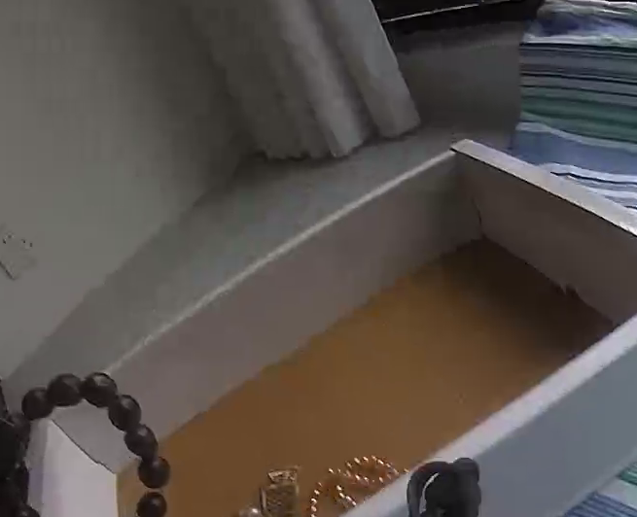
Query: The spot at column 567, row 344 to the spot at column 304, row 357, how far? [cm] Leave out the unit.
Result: 24.7
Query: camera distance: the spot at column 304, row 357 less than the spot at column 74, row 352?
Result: yes
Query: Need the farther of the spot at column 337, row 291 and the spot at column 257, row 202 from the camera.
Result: spot at column 257, row 202
